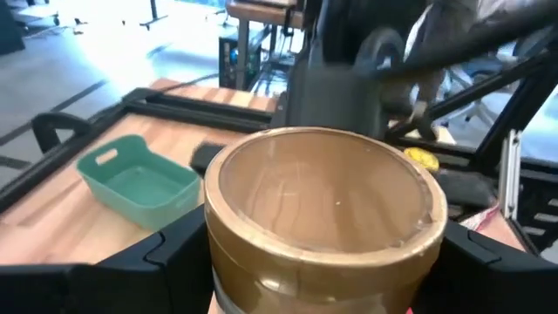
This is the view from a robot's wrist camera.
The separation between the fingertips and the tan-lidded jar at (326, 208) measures 0.6 in.
